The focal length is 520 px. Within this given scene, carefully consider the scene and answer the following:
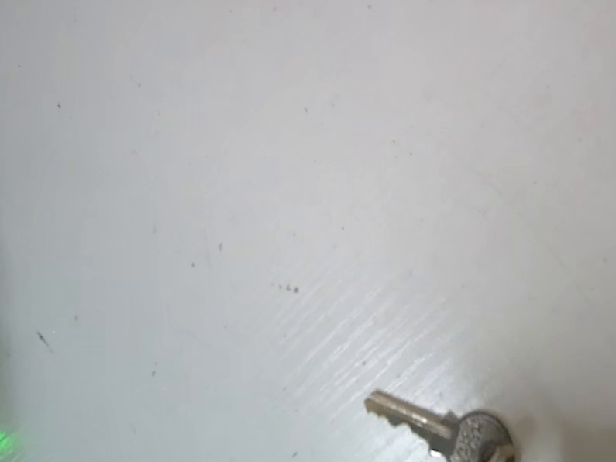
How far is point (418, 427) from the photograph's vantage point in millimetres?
125

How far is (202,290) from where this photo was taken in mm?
175

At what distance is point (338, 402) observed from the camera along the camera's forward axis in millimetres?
139

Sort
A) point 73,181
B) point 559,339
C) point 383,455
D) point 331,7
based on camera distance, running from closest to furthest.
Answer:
point 559,339
point 383,455
point 331,7
point 73,181

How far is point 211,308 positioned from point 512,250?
9.5cm

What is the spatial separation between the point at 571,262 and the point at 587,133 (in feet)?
0.094

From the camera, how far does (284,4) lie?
174 millimetres

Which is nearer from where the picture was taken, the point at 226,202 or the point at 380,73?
the point at 380,73

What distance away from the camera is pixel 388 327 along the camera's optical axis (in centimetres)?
13.3

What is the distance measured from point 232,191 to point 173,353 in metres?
0.050

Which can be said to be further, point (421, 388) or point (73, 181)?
point (73, 181)

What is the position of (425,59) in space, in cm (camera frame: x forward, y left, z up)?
(13.9, -3.2, 4.4)

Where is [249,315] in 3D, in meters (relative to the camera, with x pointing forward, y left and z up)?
(0.162, 0.015, -0.023)

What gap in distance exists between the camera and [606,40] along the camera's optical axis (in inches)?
4.29

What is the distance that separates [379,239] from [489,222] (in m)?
0.031

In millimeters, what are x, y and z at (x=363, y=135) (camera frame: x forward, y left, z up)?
(147, -17, 25)

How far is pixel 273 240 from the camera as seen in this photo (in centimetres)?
16.1

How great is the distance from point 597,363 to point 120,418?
147mm

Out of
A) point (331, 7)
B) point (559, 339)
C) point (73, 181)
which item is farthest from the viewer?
point (73, 181)

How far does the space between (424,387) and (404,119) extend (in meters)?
0.066

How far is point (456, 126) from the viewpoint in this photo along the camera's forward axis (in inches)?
5.12

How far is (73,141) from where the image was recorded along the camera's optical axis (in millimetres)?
228

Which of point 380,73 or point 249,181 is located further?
point 249,181
